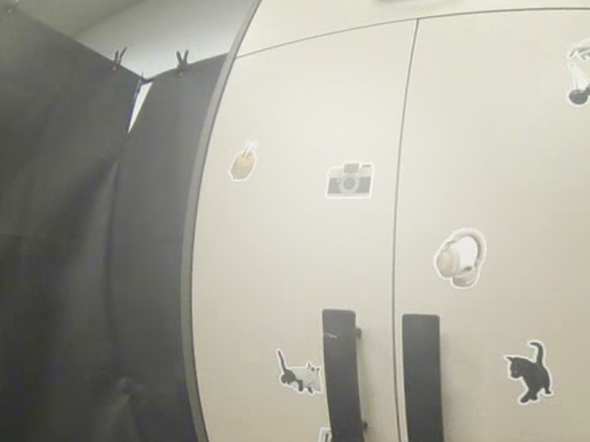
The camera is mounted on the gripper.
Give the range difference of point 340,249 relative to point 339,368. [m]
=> 0.055 metres
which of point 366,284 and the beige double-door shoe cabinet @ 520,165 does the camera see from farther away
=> Point 366,284
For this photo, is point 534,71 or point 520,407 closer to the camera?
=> Point 520,407
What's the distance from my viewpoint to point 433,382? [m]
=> 0.307 metres
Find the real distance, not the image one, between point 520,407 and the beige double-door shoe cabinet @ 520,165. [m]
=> 0.238 metres
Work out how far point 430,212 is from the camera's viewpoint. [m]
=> 0.368 metres
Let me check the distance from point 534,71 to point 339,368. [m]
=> 0.359 metres
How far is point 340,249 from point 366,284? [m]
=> 0.046 metres
